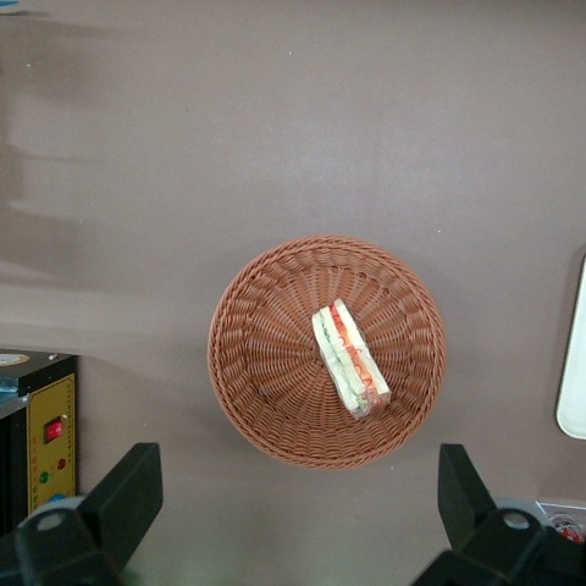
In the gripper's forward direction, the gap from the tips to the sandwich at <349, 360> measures 36.1 cm.
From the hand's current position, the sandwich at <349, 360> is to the right.
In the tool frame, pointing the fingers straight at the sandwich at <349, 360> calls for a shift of 2.6 cm to the right and 7.7 cm down.
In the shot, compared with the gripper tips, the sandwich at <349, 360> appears higher.
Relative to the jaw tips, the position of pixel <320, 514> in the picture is lower.
